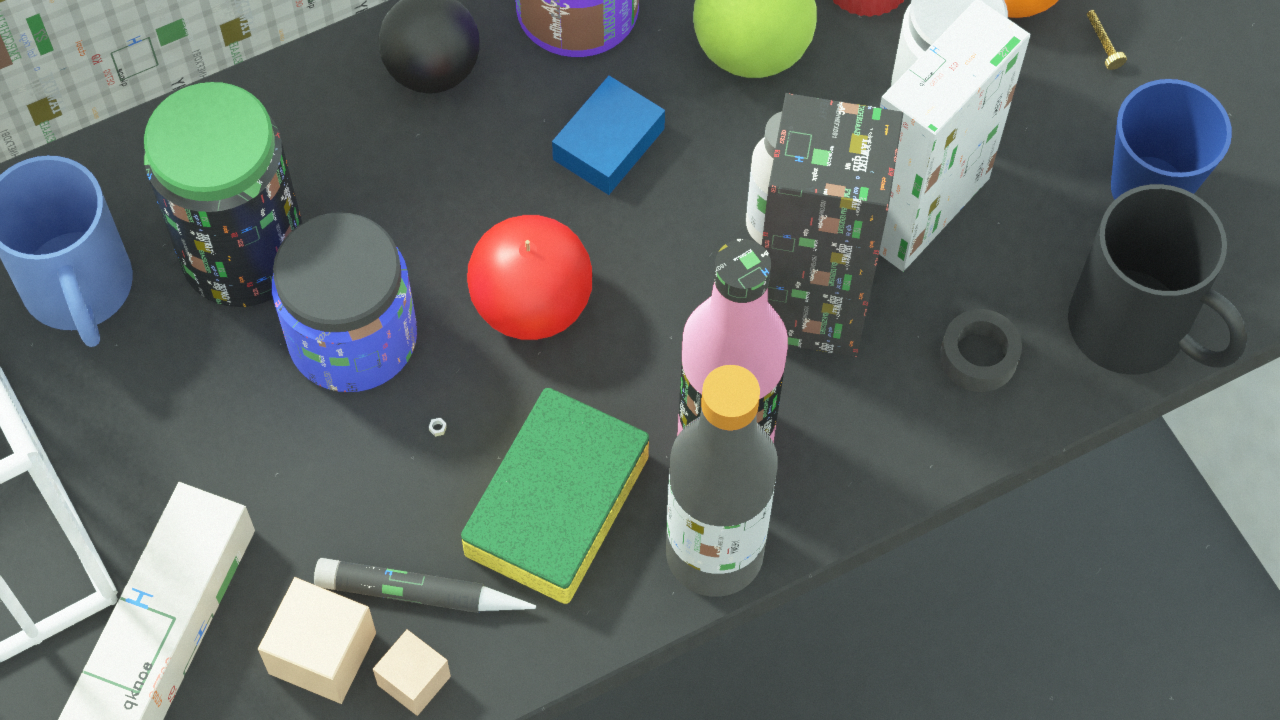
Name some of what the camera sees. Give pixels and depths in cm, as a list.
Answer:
- bottle (721, 488): 126.0 cm
- marker (412, 587): 138.0 cm

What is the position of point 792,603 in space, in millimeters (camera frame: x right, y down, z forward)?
(152, 242, 2296)

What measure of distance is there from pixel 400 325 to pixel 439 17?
0.722ft

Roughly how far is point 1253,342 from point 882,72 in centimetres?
30.5

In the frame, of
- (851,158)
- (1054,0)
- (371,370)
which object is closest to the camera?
(851,158)

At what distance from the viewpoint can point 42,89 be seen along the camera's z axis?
6.074 ft

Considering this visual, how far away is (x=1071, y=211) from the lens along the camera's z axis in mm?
1515

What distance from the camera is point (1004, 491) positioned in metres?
1.453

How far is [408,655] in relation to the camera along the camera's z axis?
134.7cm

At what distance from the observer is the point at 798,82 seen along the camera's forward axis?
1.556 meters

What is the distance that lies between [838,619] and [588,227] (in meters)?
0.885

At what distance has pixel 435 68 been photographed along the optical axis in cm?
150.3

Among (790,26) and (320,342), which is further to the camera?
(790,26)

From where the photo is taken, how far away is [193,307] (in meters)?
1.479

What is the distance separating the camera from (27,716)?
136.1 cm

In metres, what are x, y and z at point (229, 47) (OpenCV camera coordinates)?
(-0.342, -0.261, 1.925)

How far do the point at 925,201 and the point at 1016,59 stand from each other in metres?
0.104
